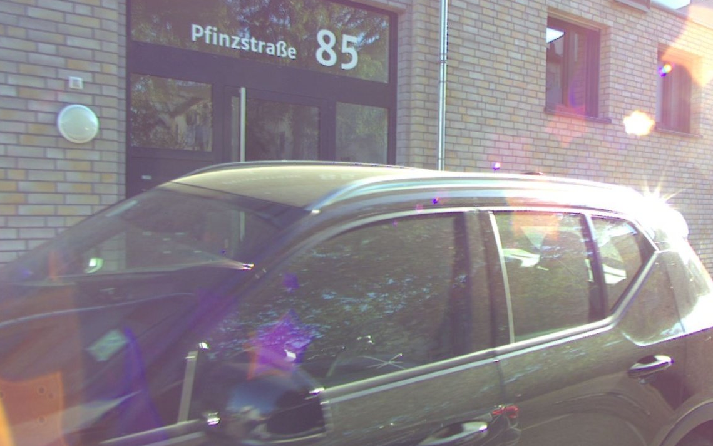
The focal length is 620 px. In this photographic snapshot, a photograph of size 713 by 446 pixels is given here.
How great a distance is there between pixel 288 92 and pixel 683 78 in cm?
758

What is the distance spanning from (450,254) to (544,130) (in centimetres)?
514

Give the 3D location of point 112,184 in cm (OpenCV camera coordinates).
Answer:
(-188, -29, 482)

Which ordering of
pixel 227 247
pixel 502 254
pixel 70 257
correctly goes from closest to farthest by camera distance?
1. pixel 227 247
2. pixel 70 257
3. pixel 502 254

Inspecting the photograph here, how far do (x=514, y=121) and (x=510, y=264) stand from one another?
5147 mm

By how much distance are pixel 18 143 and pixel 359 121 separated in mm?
4130

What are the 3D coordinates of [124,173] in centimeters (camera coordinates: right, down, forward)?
(-189, -38, 508)

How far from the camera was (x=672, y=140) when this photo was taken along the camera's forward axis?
376 inches

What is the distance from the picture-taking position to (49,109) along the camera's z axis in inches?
178

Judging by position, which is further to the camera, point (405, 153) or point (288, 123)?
point (288, 123)

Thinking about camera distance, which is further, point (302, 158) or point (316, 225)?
point (302, 158)

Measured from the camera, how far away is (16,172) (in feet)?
14.6

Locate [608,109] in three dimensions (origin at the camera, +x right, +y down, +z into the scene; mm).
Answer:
(3509, -1519, 8640)

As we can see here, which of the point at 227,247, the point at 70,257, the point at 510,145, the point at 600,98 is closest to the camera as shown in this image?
the point at 227,247

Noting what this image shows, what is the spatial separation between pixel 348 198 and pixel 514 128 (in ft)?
20.4

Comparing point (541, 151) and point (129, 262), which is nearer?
point (129, 262)

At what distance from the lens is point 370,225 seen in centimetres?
177

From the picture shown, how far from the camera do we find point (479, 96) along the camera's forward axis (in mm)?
7058

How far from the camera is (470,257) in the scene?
2.98 meters

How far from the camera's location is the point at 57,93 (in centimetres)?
457

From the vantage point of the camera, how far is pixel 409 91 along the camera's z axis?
21.7 feet

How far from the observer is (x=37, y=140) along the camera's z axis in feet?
14.8

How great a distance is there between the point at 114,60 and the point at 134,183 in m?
0.96
